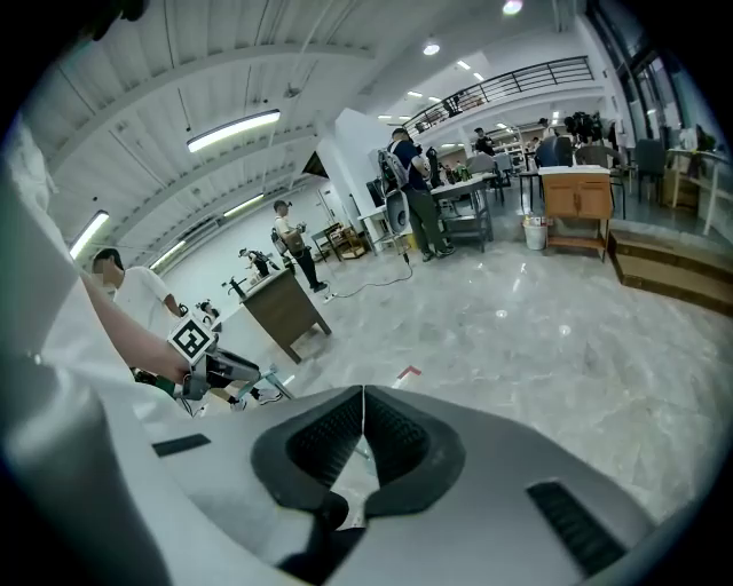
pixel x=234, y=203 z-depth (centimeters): 334
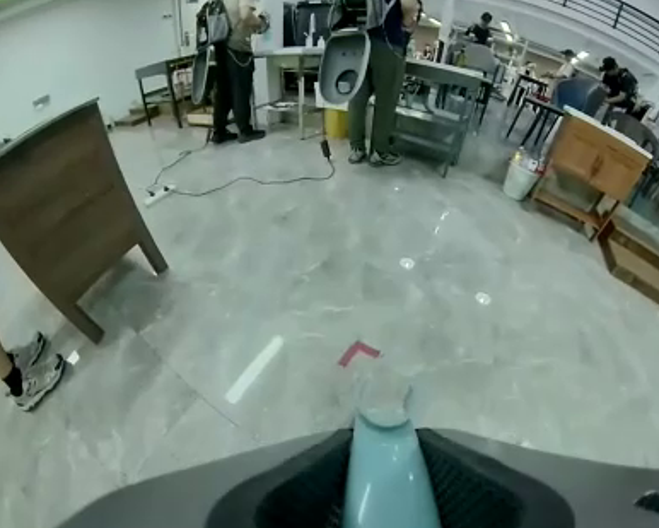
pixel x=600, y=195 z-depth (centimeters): 135
